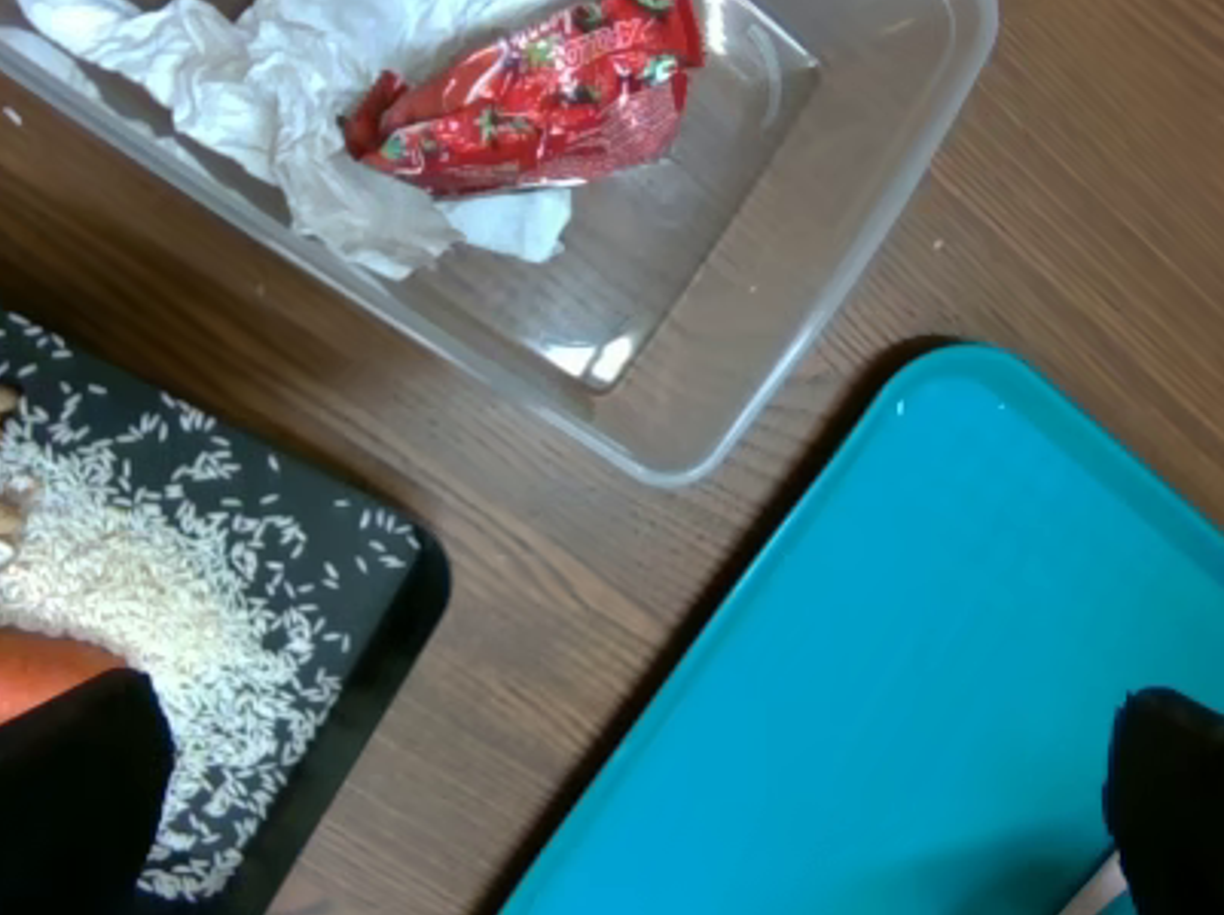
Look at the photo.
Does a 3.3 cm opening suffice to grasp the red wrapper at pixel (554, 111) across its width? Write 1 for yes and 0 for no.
0

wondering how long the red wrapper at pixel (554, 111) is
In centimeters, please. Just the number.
11.1

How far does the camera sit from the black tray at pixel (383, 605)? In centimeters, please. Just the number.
36.9

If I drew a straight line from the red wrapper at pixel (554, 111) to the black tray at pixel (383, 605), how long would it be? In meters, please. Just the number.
0.191

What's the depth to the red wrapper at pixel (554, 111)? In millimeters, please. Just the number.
308

